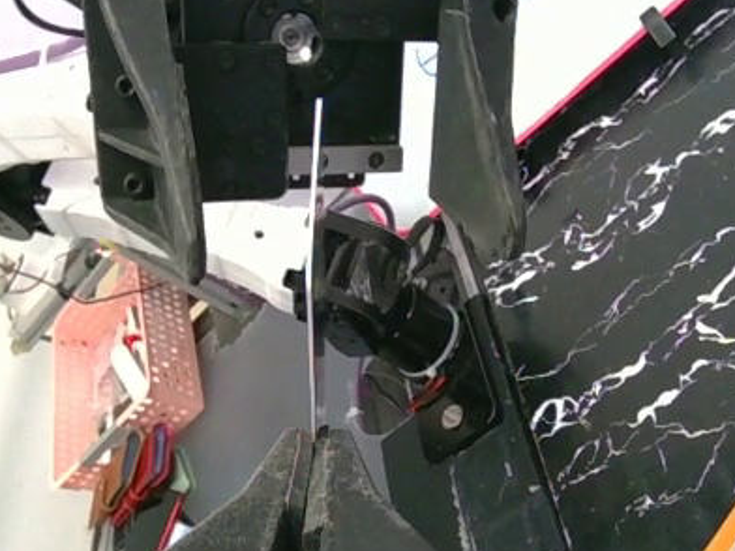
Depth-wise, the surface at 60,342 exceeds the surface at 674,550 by 69.4 cm.
